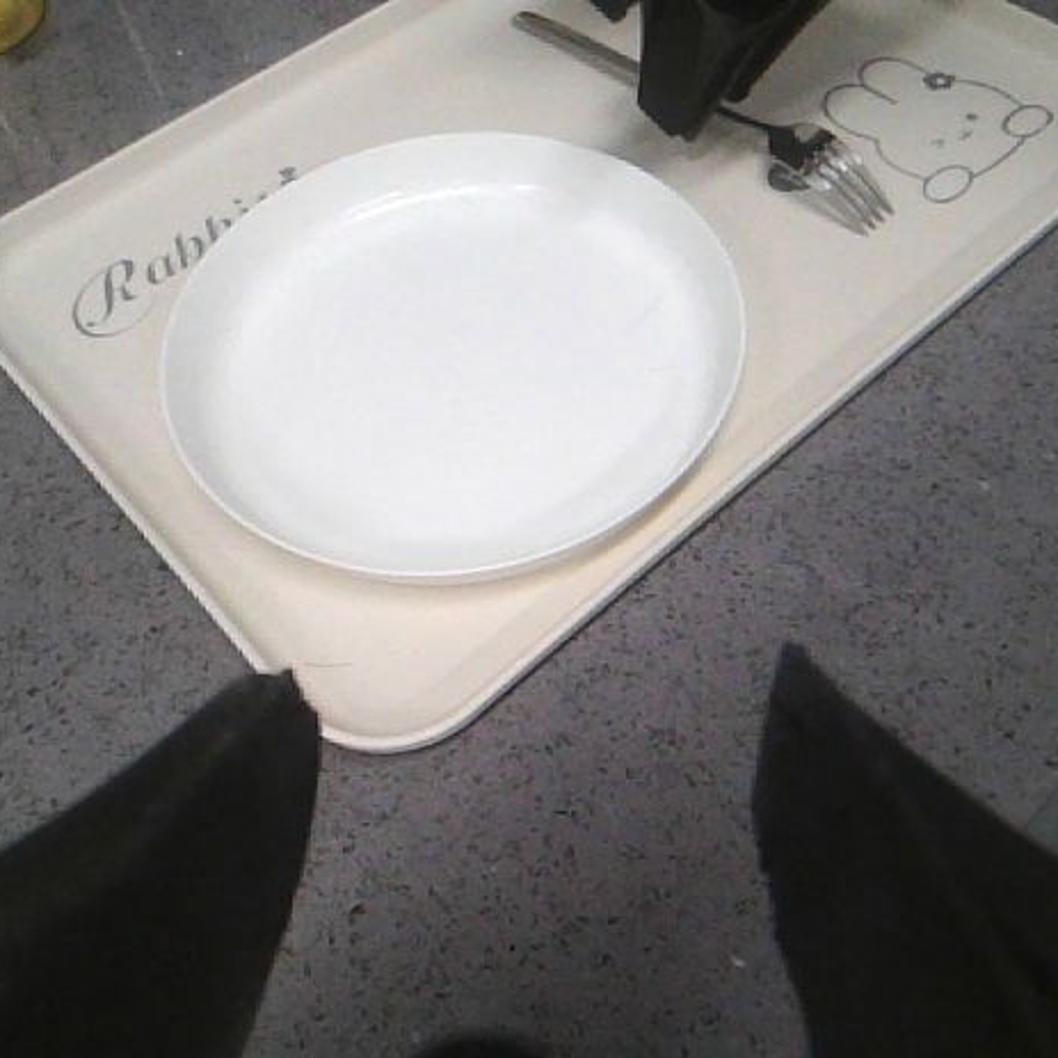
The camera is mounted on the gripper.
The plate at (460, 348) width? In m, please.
0.182
